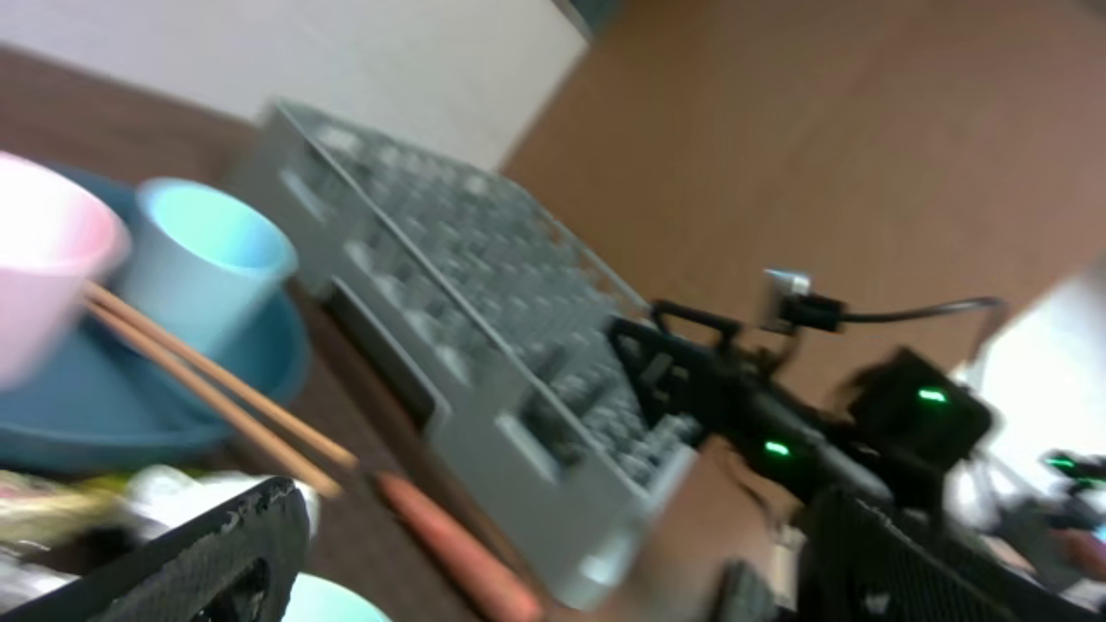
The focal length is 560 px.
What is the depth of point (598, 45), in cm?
101.8
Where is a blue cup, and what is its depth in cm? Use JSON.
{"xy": [209, 266], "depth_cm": 28.2}
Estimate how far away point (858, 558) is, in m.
0.084
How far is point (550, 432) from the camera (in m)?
0.399
